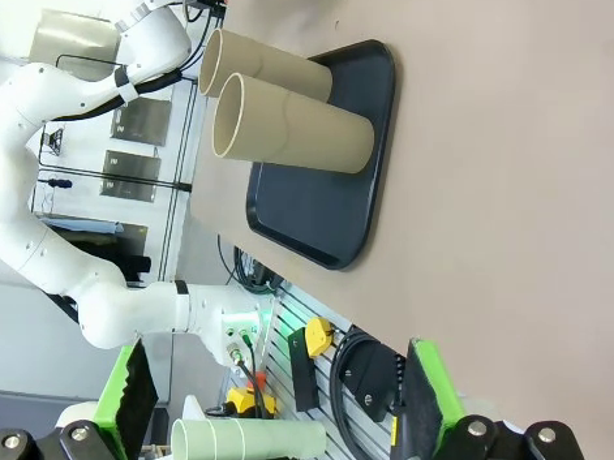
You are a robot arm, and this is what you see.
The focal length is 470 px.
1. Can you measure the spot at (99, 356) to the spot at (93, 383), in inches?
12.2 inches
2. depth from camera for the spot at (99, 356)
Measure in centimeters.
417.6 centimeters
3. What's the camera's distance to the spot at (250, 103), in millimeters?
419 millimeters
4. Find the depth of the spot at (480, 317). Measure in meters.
0.353 meters
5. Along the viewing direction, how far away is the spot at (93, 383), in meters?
4.173 meters
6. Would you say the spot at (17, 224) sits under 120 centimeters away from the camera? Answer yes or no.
yes
